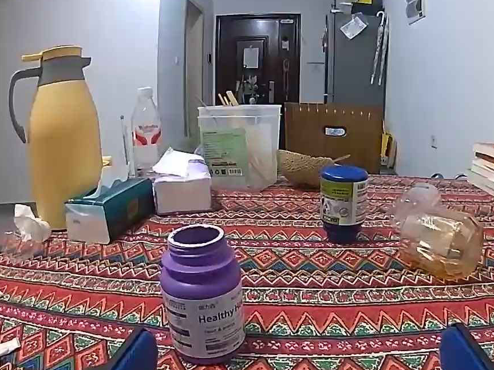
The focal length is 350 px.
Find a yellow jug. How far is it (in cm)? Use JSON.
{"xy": [66, 156], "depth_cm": 47.1}
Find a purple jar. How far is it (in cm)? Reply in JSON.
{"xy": [200, 268], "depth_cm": 23.4}
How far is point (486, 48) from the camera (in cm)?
132.1
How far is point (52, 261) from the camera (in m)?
0.401
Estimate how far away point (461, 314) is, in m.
0.322
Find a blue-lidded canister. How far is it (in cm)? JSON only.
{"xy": [343, 185], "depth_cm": 44.0}
